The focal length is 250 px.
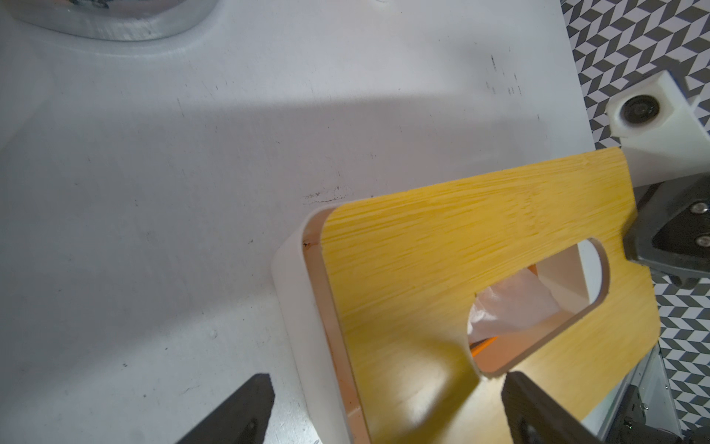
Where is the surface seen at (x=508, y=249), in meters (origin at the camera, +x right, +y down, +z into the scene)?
(0.062, 0.004, 0.118)

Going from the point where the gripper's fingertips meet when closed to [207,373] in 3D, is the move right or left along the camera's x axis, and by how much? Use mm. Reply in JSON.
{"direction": "left", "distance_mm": 99}

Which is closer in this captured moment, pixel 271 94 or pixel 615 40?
pixel 271 94

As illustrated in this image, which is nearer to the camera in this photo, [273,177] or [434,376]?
[434,376]

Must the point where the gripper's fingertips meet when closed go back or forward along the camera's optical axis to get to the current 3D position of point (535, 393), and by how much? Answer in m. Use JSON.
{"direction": "back", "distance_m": 0.018}

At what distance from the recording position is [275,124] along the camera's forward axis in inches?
7.24

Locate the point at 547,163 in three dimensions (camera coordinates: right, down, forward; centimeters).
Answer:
(9.5, -4.0, 13.9)

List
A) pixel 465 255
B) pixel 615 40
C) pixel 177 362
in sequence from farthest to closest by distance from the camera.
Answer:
1. pixel 615 40
2. pixel 177 362
3. pixel 465 255

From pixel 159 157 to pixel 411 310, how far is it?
16.6 centimetres

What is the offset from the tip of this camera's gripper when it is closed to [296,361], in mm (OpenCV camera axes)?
(-53, 25, 69)

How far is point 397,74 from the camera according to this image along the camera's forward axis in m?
0.255

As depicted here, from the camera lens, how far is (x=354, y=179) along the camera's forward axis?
212mm

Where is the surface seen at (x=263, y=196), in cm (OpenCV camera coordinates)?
(-7.9, -2.7, 17.3)

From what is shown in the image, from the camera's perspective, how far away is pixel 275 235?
0.173m

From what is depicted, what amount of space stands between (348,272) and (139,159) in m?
0.148

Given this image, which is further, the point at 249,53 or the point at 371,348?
the point at 249,53

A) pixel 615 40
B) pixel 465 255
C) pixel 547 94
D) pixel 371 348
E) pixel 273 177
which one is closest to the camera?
pixel 371 348

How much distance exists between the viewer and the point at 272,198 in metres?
0.176

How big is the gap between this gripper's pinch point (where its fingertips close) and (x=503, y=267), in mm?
73

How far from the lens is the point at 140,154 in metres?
0.142

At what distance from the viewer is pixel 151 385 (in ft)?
0.431

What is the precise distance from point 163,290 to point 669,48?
2.687 ft

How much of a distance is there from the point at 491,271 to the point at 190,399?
0.569 feet

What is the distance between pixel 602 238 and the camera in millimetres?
154

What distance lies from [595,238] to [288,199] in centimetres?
20.1

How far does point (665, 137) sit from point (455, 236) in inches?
7.89

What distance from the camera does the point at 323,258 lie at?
82mm
